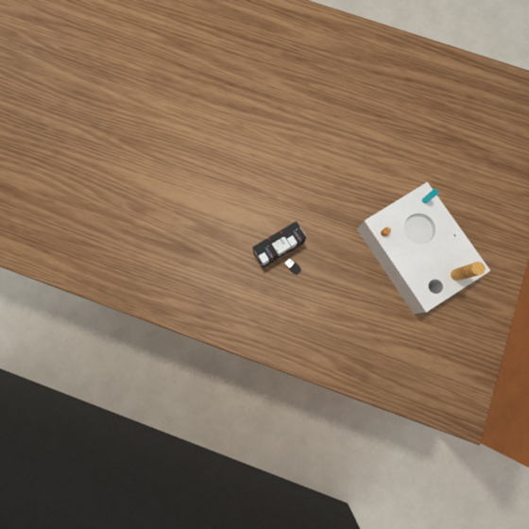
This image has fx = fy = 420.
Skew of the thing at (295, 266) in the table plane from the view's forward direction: 46°
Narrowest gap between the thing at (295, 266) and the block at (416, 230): 12.3 cm
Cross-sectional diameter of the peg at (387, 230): 1.2 cm
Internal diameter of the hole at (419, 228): 5.2 cm
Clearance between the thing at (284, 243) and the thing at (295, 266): 1.0 cm
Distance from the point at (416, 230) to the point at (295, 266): 21.1 cm
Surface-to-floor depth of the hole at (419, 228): 1.2 cm
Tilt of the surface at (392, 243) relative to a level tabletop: 0°
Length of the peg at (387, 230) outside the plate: 1.7 cm
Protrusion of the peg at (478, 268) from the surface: 7.0 cm
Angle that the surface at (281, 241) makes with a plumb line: 90°
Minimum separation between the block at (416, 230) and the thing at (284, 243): 9.8 cm
